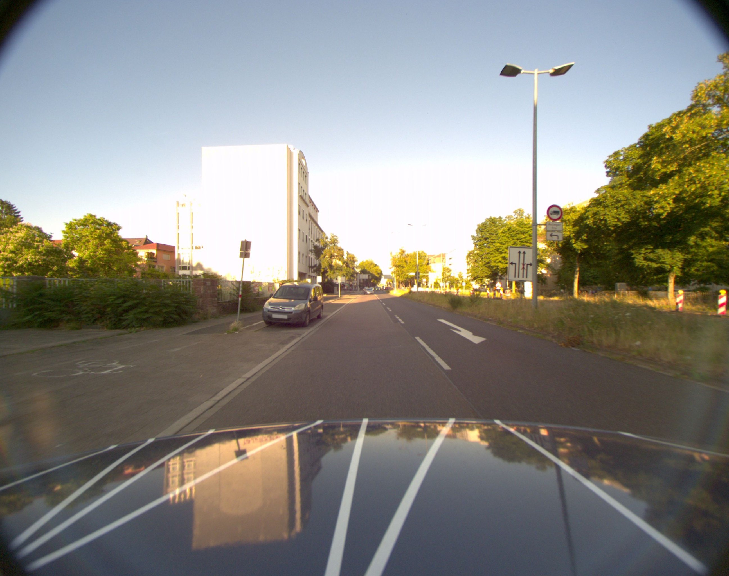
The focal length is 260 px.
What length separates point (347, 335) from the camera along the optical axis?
29.8 feet

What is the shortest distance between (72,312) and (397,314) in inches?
522

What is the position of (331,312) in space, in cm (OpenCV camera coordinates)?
(-234, 144, 1756)

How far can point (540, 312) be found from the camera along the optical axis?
28.1 ft

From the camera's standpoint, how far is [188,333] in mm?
8828

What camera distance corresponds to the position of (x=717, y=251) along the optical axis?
71.9 ft

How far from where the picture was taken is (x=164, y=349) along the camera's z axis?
6840 mm

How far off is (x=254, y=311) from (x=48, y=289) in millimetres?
7681

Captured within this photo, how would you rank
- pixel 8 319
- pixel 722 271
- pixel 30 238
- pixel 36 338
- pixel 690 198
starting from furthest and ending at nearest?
pixel 30 238 > pixel 722 271 > pixel 690 198 > pixel 8 319 > pixel 36 338

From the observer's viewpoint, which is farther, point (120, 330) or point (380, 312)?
point (380, 312)

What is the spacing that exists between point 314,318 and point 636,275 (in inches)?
1293

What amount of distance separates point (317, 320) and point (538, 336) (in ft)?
30.7

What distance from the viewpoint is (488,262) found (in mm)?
53216

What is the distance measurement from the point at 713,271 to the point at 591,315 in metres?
27.7

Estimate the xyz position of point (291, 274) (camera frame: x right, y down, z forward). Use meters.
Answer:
(-11.05, -2.44, 38.03)

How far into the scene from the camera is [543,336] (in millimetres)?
7395

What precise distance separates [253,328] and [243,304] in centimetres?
473

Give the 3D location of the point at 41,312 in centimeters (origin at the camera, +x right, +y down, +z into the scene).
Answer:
(-1105, 74, 873)

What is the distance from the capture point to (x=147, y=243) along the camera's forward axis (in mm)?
67642

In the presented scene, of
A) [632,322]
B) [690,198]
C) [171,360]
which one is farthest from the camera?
[690,198]

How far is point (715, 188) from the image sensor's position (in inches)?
579

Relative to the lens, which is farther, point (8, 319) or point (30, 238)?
point (30, 238)

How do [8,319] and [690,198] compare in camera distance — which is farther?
[690,198]
